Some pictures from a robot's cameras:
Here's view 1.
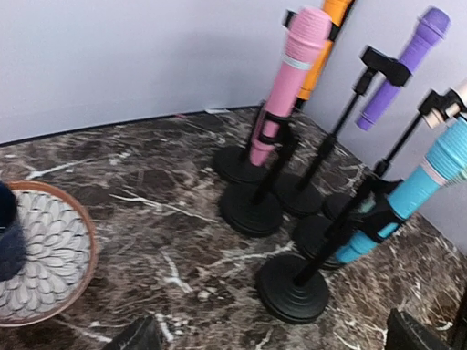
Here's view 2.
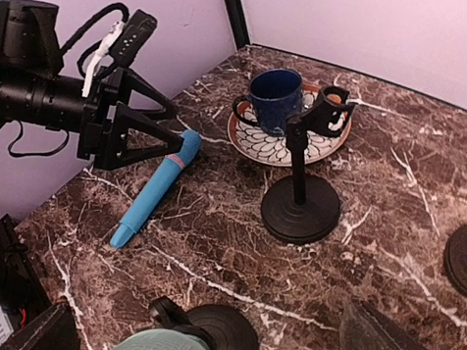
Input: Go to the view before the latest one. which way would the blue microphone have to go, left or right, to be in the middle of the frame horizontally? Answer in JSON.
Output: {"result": "left"}
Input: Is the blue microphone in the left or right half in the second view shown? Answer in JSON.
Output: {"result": "left"}
